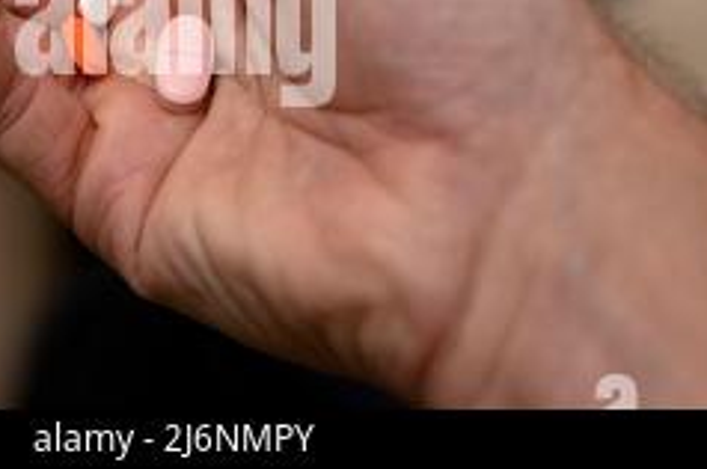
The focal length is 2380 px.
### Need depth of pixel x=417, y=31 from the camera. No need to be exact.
18 inches.

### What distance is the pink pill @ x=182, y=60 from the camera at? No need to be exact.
18 inches.

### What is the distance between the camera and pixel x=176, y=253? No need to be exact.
18 inches.

